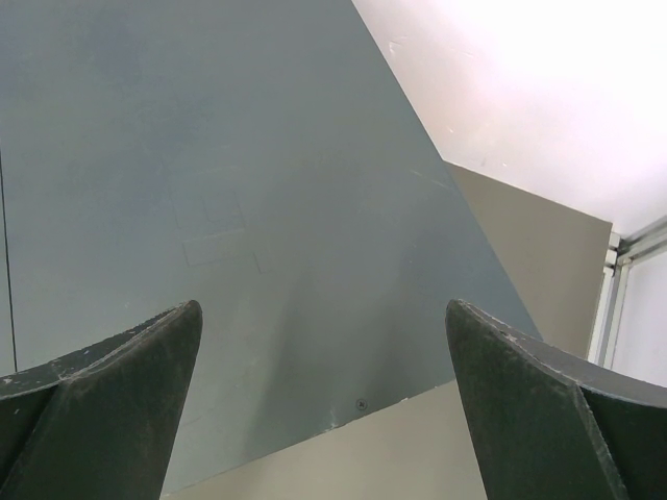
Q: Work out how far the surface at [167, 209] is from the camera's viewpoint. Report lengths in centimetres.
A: 25.2 centimetres.
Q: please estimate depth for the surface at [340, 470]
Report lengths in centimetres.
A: 47.8 centimetres.
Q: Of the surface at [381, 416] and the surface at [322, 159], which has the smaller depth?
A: The surface at [322, 159].
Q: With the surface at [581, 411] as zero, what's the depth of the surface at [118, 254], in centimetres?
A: 17.3 centimetres.
